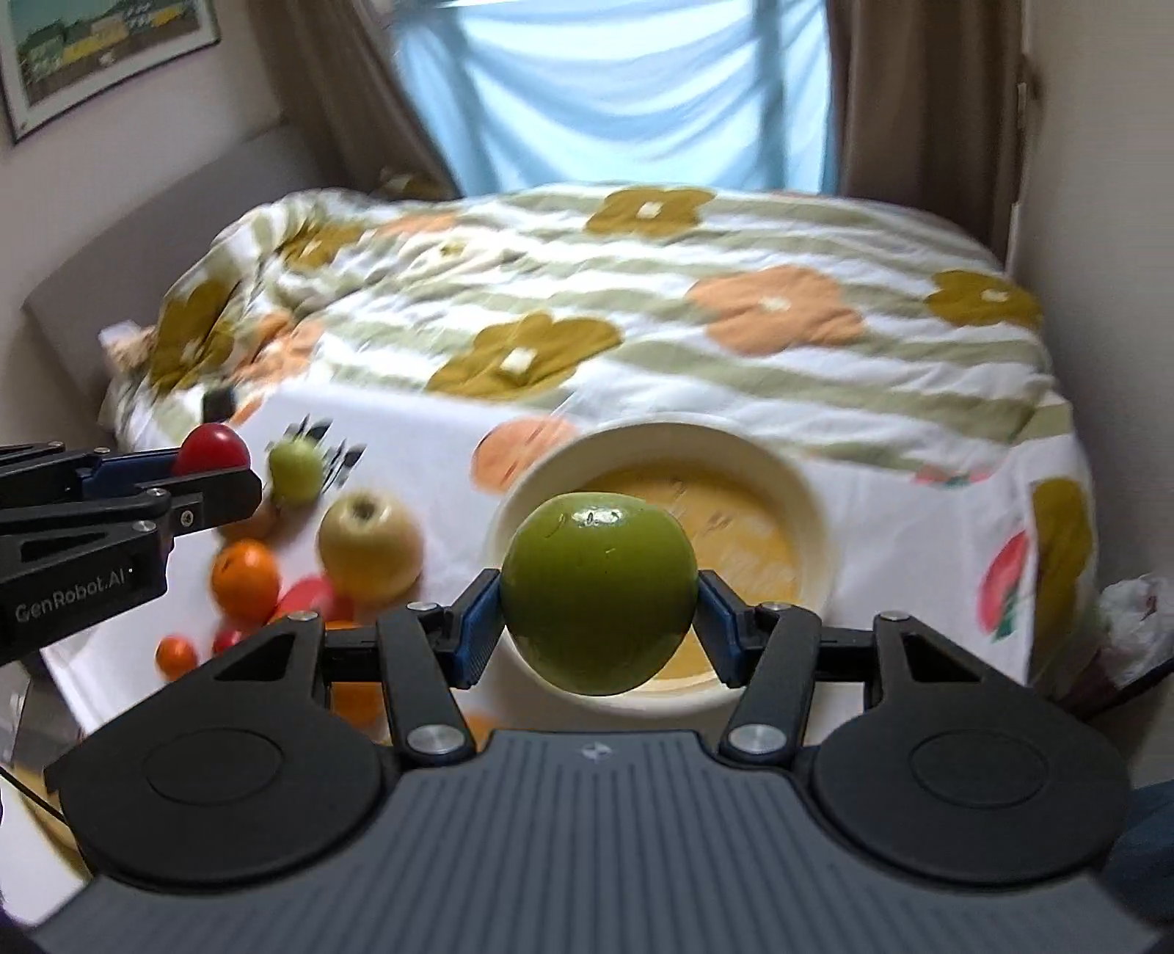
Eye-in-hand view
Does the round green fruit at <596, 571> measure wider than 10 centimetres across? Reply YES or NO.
NO
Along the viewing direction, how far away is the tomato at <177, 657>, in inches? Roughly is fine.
11 inches
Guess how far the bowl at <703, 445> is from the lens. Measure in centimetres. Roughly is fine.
35 centimetres
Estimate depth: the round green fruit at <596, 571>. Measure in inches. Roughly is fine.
5 inches
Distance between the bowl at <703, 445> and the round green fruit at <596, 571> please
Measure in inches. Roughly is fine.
10 inches
